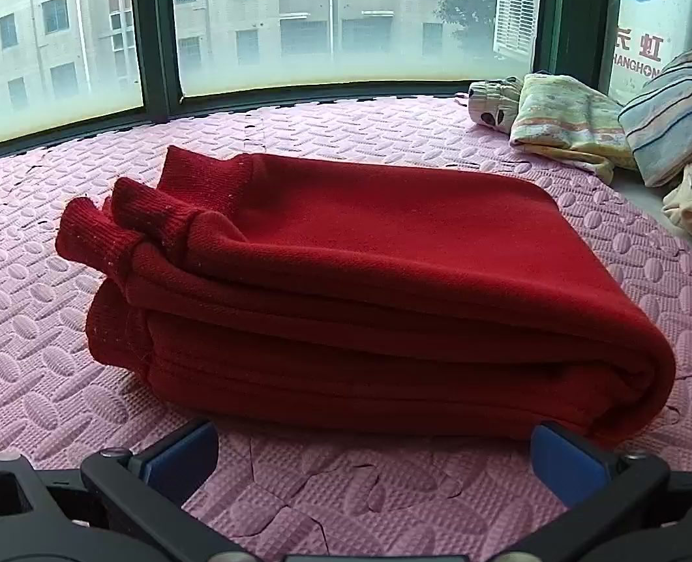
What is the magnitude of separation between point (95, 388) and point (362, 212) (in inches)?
6.30

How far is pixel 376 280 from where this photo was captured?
6.46 inches

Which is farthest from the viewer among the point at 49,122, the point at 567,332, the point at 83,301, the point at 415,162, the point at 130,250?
the point at 49,122

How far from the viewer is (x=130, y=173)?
1.501ft

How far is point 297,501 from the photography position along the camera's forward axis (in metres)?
0.164

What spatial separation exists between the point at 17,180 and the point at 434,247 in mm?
533

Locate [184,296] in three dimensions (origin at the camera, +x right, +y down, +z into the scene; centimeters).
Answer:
(-6.1, 0.5, 17.7)

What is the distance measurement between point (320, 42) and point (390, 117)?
196 mm

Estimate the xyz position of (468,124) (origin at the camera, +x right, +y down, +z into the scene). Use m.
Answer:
(0.144, -0.189, 0.547)

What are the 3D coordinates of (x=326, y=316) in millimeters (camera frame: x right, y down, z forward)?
(-7, 12, 171)

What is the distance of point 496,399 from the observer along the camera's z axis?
0.167 metres

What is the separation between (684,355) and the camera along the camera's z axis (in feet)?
0.687

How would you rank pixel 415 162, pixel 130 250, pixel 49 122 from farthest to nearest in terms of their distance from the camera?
pixel 49 122, pixel 415 162, pixel 130 250

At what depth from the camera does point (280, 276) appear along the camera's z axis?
0.169m

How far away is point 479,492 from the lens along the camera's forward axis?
16.1 centimetres

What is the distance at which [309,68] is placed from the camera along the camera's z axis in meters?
0.677

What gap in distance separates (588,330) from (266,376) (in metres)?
0.119

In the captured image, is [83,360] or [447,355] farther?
[83,360]

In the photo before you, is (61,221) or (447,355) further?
(61,221)

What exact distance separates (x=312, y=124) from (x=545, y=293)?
1.479 feet

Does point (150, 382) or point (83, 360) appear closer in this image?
point (150, 382)

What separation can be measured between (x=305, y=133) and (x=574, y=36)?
481mm

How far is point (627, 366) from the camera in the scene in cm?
15.8
